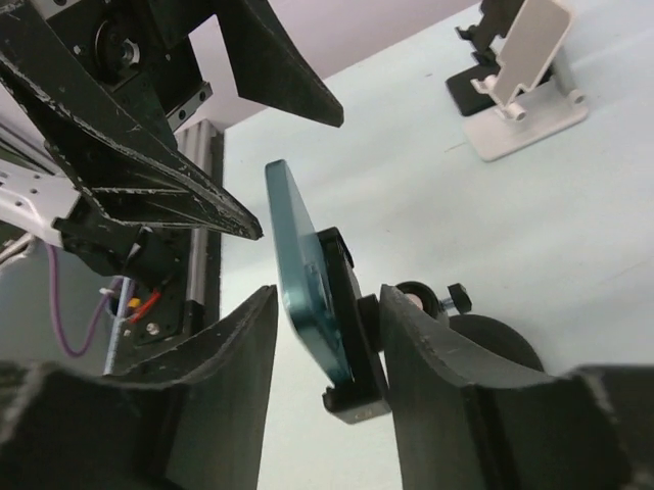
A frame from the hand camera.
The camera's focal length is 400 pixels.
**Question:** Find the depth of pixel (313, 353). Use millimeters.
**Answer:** 129

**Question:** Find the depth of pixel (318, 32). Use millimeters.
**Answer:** 618

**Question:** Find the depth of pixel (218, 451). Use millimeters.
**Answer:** 73

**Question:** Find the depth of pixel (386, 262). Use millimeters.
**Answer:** 408

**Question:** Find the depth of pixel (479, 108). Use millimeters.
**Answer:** 455

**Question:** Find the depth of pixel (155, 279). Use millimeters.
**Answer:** 492

